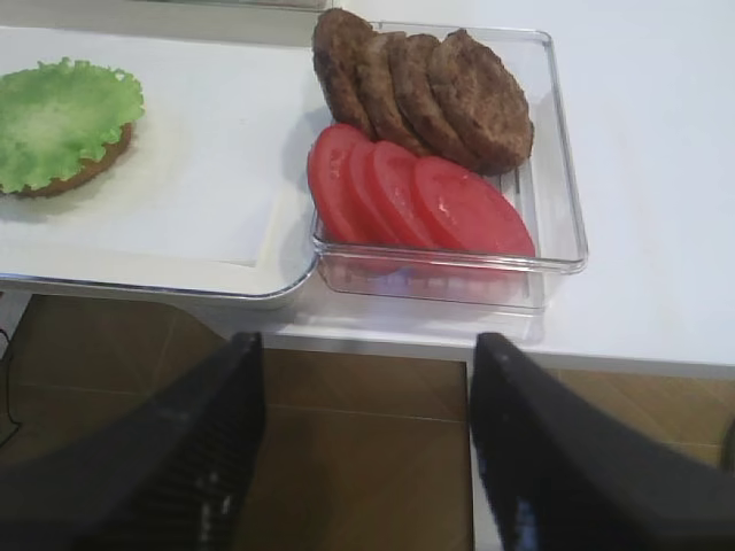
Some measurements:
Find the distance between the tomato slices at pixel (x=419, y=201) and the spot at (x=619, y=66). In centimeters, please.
25.2 cm
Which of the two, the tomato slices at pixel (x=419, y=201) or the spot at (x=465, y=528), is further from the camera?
the spot at (x=465, y=528)
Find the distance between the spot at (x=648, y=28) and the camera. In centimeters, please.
46.0 cm
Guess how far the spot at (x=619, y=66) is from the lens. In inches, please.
16.9 in
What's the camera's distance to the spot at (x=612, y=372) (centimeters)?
30.0 cm
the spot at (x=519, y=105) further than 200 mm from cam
yes
